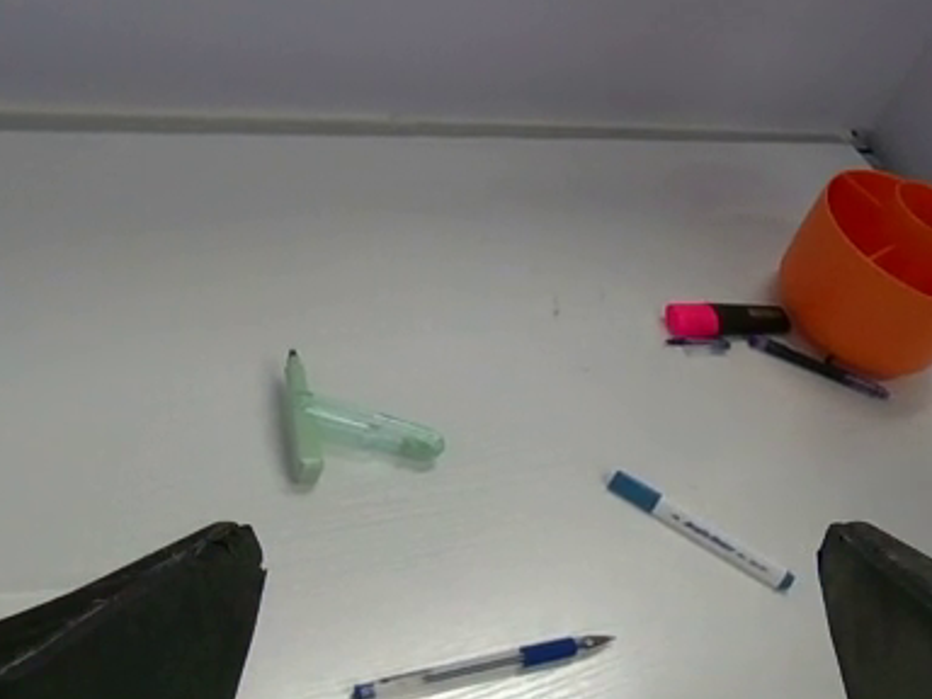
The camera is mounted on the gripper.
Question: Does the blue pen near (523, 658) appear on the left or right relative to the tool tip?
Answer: left

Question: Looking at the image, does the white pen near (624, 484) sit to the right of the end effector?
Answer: Yes.

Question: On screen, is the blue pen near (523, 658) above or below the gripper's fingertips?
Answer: Below.

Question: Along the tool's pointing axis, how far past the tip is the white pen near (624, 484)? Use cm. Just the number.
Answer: 25

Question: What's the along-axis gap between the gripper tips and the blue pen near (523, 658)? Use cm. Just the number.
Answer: 13

